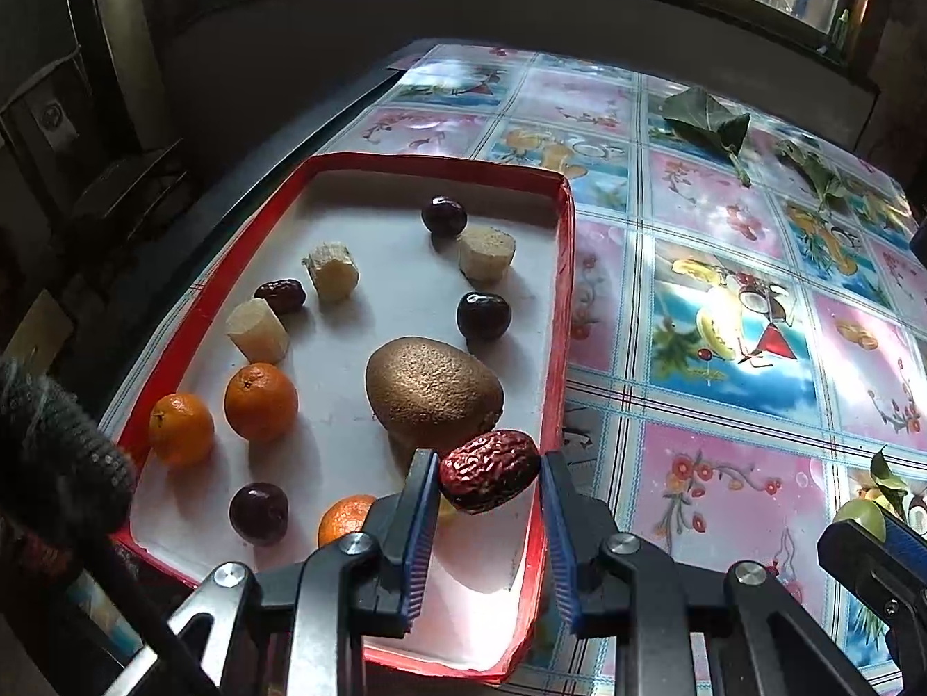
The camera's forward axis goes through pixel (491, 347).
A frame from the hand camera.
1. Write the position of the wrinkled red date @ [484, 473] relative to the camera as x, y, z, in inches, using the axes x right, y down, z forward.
(-0.1, 1.3, 4.4)
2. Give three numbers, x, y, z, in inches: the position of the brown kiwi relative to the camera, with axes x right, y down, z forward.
(-0.9, 0.7, 6.4)
